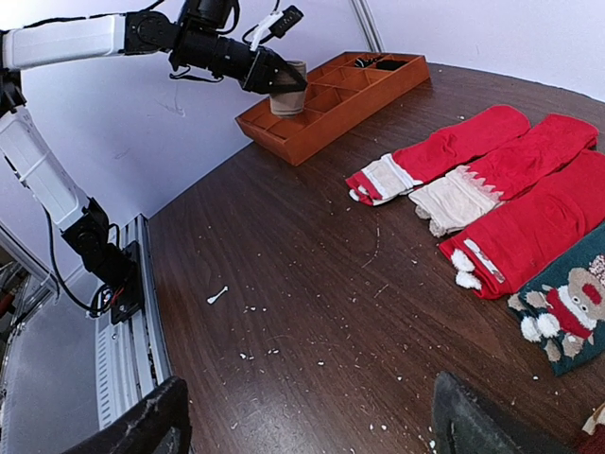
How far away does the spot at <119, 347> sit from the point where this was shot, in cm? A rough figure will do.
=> 39
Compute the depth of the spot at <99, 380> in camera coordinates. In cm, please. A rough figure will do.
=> 35
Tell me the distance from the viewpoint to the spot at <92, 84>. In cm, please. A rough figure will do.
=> 51
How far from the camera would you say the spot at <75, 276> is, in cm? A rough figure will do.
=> 61
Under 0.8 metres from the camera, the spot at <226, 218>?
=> Yep
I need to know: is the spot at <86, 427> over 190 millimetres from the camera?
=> Yep
